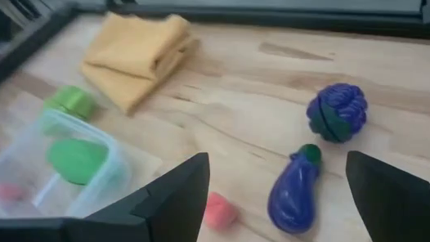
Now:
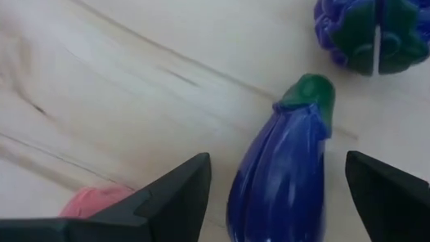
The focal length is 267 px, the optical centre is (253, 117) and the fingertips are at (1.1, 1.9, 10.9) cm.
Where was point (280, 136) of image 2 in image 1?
[288, 171]
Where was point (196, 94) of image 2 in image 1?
[262, 161]
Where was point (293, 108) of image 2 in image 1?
[295, 158]
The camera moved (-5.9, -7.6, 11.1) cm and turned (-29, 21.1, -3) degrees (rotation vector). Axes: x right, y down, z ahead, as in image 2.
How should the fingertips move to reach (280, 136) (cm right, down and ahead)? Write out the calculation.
In image 1: (288, 171)
Lens distortion: small
With the camera's turn undone = (288, 171) rotated by (29, -21.1, 3) degrees = (186, 30)
Shift in y = 30 - 136 = -106 px
Pixels from centre = 30 - 117 = -87 px
Depth = (focal length * move down - pixels from centre * move ahead) / shift = (267 * (-7.6) - (-87) * 11.1) / (-106) = (-2029.2 - (-965.7)) / (-106) = -1063.5 / (-106) = 10.0 cm
Right of the camera = (x - centre x) * depth / focal length = (280 - 253) * 10.0 / 267 = 1.0 cm
Down from the camera = (y - centre y) * depth / focal length = (136 - 117) * 10.0 / 267 = 0.7 cm
Offset = (right, down, depth) - fingertips = (1.0, 0.7, 10.0) - (1.1, 1.9, 10.9) = (-0.1, -1.2, -0.9) cm
Between the fingers? maybe
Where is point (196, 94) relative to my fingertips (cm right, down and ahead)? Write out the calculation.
In image 1: (262, 161)
Lens distortion: small
With the camera's turn undone = (262, 161) rotated by (29, -21.1, 3) degrees = (157, 16)
Shift in y = 16 - 94 = -78 px
Pixels from centre = 16 - 117 = -101 px
Depth = (focal length * move down - pixels from centre * move ahead) / shift = (267 * (-7.6) - (-101) * 11.1) / (-78) = (-2029.2 - (-1121.1)) / (-78) = -908.1 / (-78) = 11.6 cm
Right of the camera = (x - centre x) * depth / focal length = (196 - 253) * 11.6 / 267 = -2.5 cm
Down from the camera = (y - centre y) * depth / focal length = (94 - 117) * 11.6 / 267 = -1.0 cm
Offset = (right, down, depth) - fingertips = (-2.5, -1.0, 11.6) - (1.1, 1.9, 10.9) = (-3.6, -2.9, 0.7) cm
Between the fingers? no
